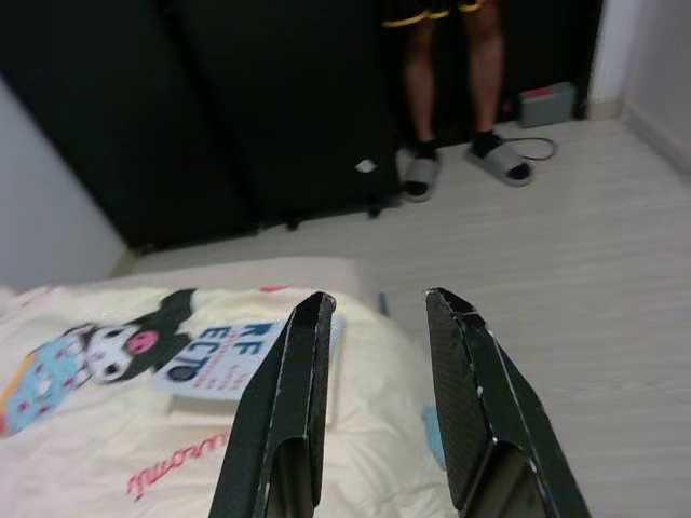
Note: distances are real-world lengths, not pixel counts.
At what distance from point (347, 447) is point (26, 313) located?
601 mm

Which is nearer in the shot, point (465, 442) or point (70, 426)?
point (465, 442)

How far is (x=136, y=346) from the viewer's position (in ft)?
2.027

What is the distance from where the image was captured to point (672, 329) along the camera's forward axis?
93.2 cm

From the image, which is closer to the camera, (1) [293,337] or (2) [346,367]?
(1) [293,337]

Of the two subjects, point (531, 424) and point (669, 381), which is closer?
point (531, 424)

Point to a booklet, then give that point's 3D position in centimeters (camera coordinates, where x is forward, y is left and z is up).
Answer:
[220, 355], at (55.6, 16.0, -12.1)

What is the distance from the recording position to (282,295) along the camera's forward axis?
0.639m

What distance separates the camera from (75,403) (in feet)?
1.854

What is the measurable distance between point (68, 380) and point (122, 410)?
11.6 cm

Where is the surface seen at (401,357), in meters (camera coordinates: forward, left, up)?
(0.617, -0.074, -0.137)

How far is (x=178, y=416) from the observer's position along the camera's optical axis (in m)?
0.519

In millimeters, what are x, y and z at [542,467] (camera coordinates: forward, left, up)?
(64, -28, -30)

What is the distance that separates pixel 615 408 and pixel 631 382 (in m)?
0.068

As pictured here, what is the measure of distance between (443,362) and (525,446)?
0.031 meters

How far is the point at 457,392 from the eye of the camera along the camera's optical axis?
0.279 ft

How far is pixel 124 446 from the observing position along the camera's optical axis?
502 mm

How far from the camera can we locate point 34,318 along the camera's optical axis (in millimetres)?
715
